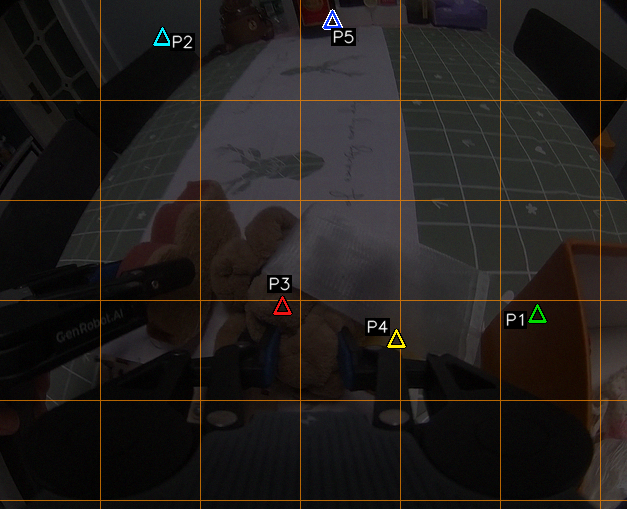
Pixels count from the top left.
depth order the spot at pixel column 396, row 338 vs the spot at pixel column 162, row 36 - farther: the spot at pixel column 162, row 36
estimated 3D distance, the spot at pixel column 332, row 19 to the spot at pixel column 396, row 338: 71 centimetres
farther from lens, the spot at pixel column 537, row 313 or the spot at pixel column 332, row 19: the spot at pixel column 332, row 19
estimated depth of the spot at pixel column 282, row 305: 14 centimetres
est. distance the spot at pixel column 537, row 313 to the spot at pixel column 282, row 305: 12 centimetres
